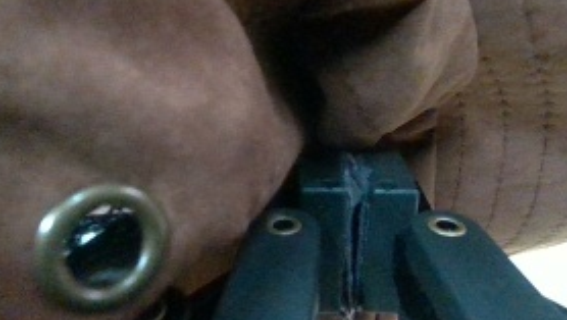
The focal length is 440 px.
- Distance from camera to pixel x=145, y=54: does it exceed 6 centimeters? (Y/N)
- Y
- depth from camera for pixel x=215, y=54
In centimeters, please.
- Around 8.3 centimeters.
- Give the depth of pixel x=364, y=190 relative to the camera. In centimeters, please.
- Looks like 8.6 centimeters.
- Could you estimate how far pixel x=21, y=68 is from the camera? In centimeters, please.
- I'd say 6.5 centimeters.
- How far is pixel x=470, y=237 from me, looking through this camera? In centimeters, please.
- Pixel x=470, y=237 sits about 7.3 centimeters away.
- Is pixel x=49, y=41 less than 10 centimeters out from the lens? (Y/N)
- Y
